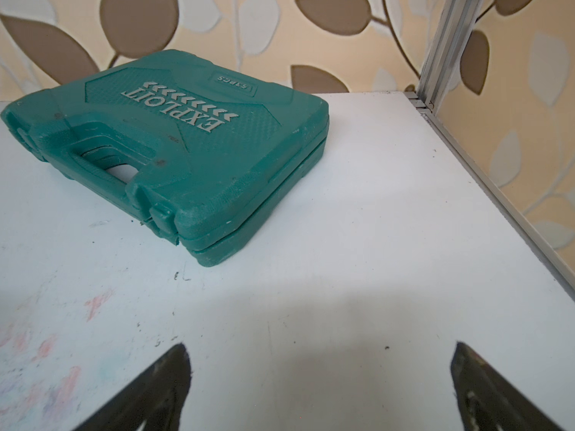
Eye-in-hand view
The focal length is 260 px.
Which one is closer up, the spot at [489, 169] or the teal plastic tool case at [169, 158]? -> the teal plastic tool case at [169, 158]
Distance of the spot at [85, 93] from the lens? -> 0.264 m
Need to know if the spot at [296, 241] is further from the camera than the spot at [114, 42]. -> no
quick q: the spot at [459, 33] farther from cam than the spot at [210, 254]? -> yes
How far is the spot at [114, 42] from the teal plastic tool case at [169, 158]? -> 0.284 m
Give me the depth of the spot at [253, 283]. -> 0.198 m
